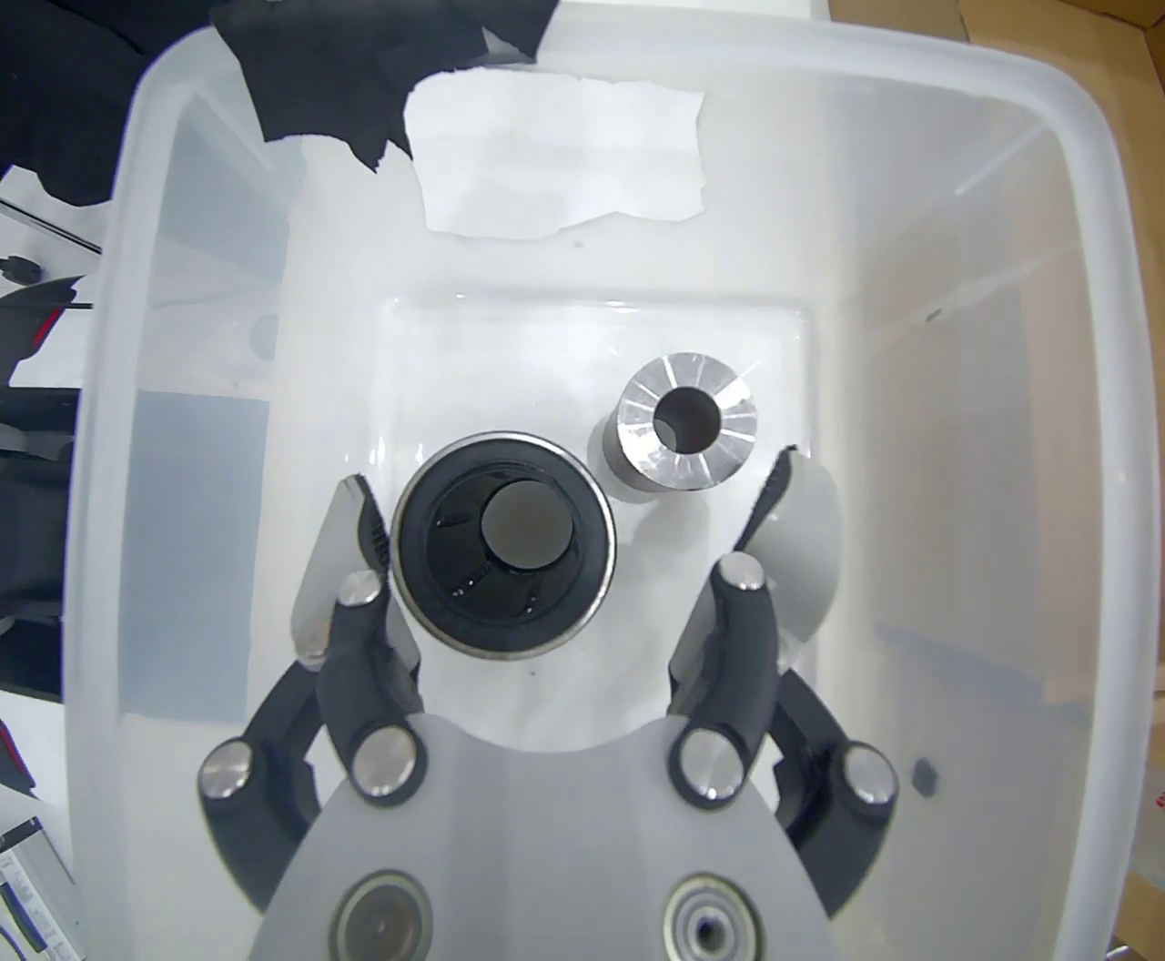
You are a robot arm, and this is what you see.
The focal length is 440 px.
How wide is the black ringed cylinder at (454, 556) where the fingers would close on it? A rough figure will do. 50 mm
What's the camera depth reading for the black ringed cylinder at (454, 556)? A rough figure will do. 105 mm
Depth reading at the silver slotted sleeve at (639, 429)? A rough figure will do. 119 mm
